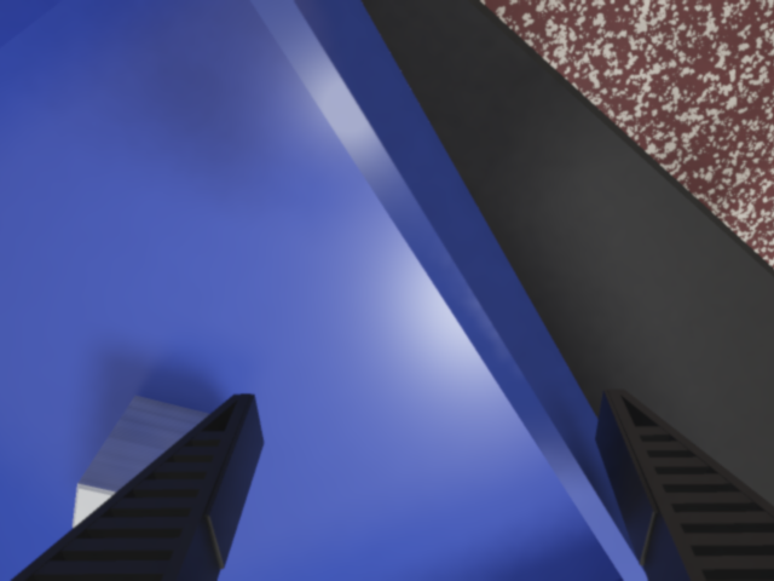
Question: How far forward, along the gripper's axis, is the surface at (560, 288) from the tips of the jaws?
A: 6.8 centimetres
B: 3.7 centimetres
C: 12.8 centimetres
D: 2.0 centimetres
Answer: A

Question: How much more forward travel do the fingers need to be level with the surface at (704, 414)?
A: 50.3 centimetres
B: 13.2 centimetres
C: 25.8 centimetres
D: 6.8 centimetres
Answer: D

Question: What lateral offset separates the surface at (704, 414) from the gripper's fingertips?
A: 9.9 centimetres to the left
B: 9.9 centimetres to the right
Answer: B

Question: Along the tool's pointing axis, how far past the tip is the surface at (744, 450)?
A: 3.7 centimetres
B: 2.0 centimetres
C: 6.7 centimetres
D: 1.1 centimetres
Answer: C

Question: Say whether the surface at (560, 288) is left of the gripper.
A: No
B: Yes
Answer: A

Question: Left or right: where is the surface at (744, 450) relative to the jaws?
A: left
B: right
Answer: B

